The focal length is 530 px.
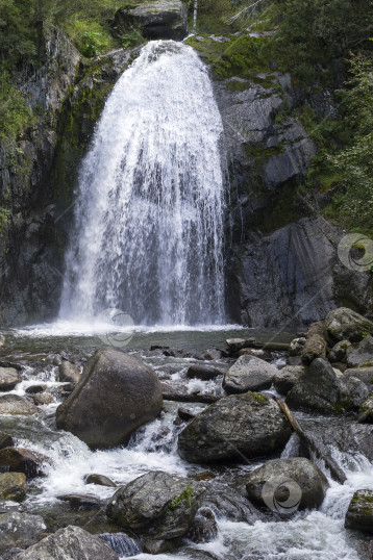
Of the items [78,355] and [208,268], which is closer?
[78,355]

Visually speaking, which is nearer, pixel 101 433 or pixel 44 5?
pixel 101 433

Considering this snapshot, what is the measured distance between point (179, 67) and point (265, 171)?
5654mm

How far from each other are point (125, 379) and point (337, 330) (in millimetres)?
5215

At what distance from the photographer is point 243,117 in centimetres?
1872

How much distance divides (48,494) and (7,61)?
50.9 ft

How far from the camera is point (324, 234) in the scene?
17.0 meters

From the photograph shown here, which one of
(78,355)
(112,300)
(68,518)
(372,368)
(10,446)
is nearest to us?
(68,518)

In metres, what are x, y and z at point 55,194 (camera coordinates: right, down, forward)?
(-4.51, -2.97, 17.97)

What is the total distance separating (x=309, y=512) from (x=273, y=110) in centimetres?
1608

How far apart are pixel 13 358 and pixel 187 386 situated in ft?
13.6

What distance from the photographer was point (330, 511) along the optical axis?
17.4 feet

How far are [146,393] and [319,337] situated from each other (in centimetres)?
453

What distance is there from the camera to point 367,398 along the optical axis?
7375mm

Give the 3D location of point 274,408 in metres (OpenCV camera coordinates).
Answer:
(1.09, 1.59, 6.59)

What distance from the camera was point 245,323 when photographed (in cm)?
1666

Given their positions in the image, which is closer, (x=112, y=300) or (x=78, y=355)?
(x=78, y=355)

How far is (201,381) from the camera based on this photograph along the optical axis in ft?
30.3

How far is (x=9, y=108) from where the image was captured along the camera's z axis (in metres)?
16.8

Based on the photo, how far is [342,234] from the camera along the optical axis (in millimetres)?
16867

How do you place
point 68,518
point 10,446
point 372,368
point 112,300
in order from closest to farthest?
point 68,518 → point 10,446 → point 372,368 → point 112,300

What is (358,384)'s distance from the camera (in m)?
7.94

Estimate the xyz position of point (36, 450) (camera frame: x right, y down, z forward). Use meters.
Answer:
(-1.82, 2.07, 6.42)
